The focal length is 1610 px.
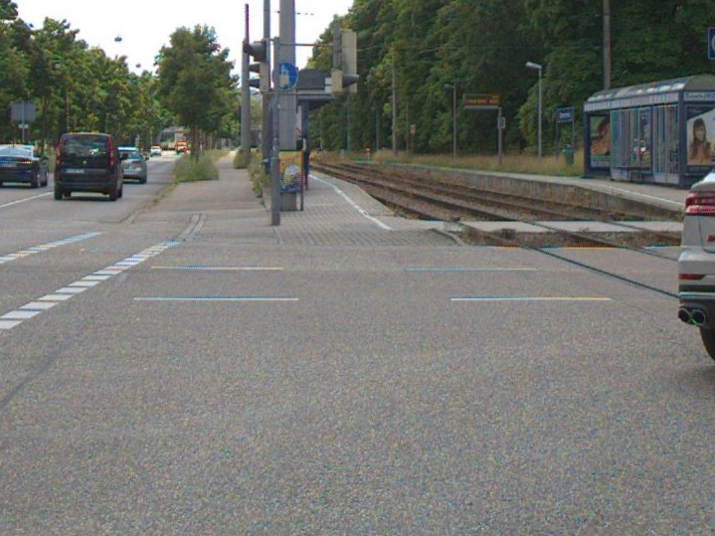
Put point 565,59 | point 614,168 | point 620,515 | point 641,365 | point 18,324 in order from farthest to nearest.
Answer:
point 565,59 → point 614,168 → point 18,324 → point 641,365 → point 620,515

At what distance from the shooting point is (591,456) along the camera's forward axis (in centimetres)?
760

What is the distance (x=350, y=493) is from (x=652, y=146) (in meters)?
41.3

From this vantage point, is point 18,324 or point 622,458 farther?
point 18,324

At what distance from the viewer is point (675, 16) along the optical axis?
72.9m

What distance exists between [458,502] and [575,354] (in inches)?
175

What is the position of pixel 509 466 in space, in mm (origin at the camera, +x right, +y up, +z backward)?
(676, -840, -7274)

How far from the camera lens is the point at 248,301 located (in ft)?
47.7

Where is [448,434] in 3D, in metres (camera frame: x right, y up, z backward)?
(0.45, -0.77, -8.01)

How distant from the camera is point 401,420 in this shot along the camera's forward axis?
8.49 metres

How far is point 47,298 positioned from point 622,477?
8.71 metres

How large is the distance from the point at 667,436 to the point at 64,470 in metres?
2.97

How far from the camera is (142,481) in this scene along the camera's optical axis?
23.0 ft

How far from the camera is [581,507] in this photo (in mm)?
6604

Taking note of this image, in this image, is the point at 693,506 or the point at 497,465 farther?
the point at 497,465

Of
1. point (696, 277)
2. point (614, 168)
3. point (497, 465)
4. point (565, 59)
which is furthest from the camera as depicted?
point (565, 59)

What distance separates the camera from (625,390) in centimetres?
944

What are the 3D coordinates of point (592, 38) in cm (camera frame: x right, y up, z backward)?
(1100, 1026, -7493)

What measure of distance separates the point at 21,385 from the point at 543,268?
1032 cm

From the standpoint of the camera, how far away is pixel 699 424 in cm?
839

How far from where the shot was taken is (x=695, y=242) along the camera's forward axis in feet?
31.1

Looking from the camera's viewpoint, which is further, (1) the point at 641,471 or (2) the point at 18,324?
(2) the point at 18,324

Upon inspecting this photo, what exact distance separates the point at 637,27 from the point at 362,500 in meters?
69.1
